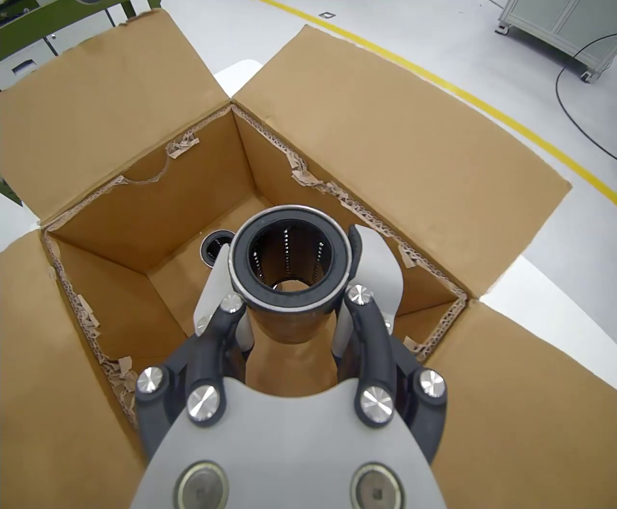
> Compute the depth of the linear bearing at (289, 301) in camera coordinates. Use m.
0.086 metres
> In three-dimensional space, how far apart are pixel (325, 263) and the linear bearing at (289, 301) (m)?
0.028 metres
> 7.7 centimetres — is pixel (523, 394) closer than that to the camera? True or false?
false
